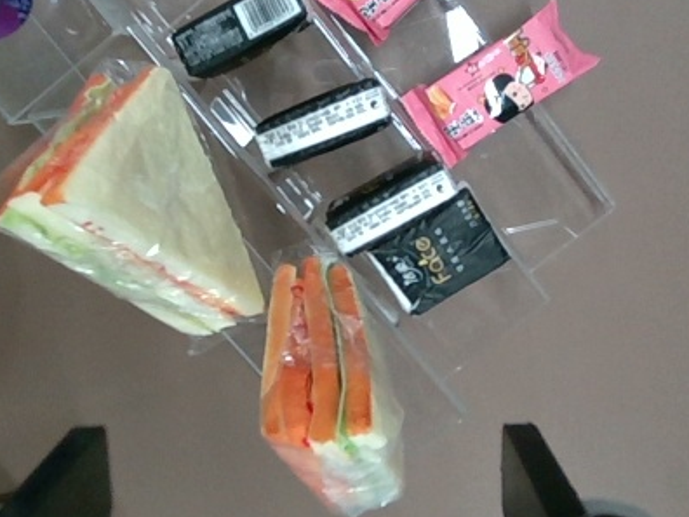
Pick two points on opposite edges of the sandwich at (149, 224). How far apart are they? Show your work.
Physical span: about 8.7 cm
Opposite edges: (111, 292), (199, 138)
Span in pixels = sqrt((199 - 111)^2 + (292 - 138)^2) = 177 px
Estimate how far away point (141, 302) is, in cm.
32.5
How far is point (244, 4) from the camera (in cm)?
35.3
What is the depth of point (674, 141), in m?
0.513
